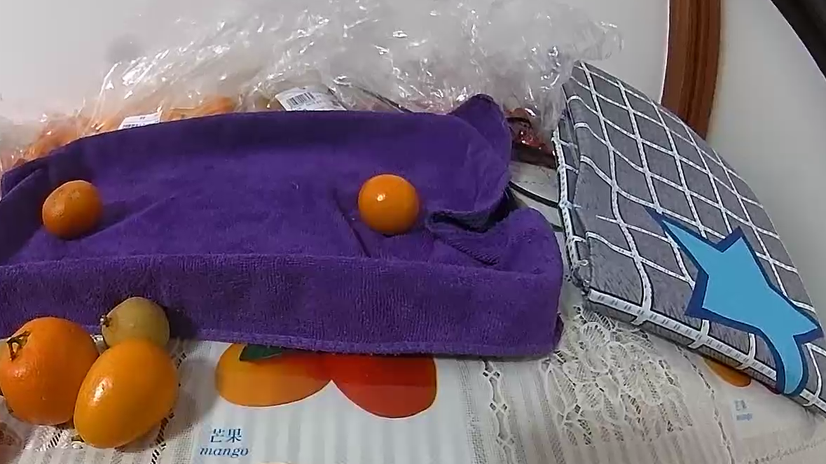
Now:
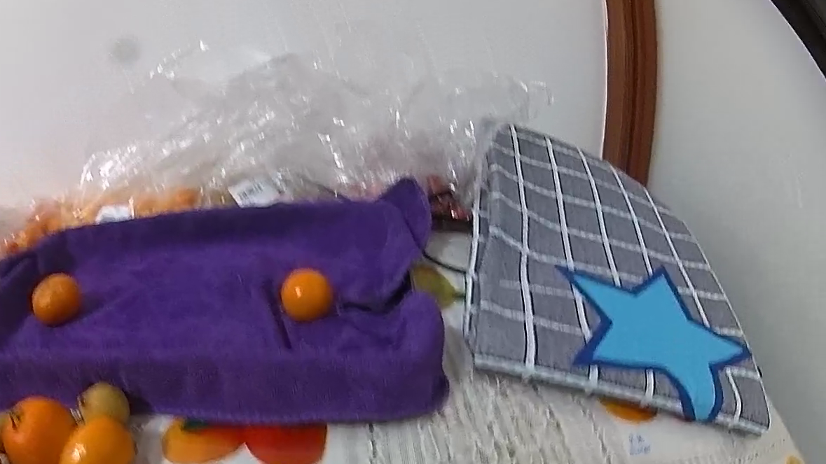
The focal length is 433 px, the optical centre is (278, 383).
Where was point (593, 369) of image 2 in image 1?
[704, 323]
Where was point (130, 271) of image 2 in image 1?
[160, 179]
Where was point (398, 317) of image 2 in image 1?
[504, 236]
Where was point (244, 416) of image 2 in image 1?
[327, 341]
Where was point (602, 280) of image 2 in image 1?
[689, 231]
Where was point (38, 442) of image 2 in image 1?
[46, 378]
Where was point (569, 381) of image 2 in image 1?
[681, 332]
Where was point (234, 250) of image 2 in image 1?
[285, 159]
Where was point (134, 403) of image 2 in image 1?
[177, 323]
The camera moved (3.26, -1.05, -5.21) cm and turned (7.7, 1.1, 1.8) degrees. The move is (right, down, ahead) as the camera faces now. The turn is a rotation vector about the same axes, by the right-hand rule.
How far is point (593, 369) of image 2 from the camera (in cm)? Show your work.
In image 1: (704, 323)
Lens distortion: too large to triangulate
Depth by eye ≈ 18.8 cm
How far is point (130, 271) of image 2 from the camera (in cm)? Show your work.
In image 1: (160, 179)
Lens distortion: too large to triangulate
Depth by eye ≈ 36.2 cm
